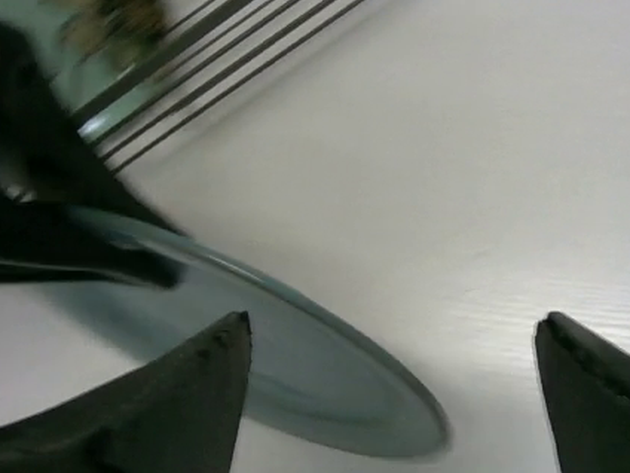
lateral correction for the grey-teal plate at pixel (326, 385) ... left
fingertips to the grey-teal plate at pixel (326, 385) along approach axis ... 0.053 m
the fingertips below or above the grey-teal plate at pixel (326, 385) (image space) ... above
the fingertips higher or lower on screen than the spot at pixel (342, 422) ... higher
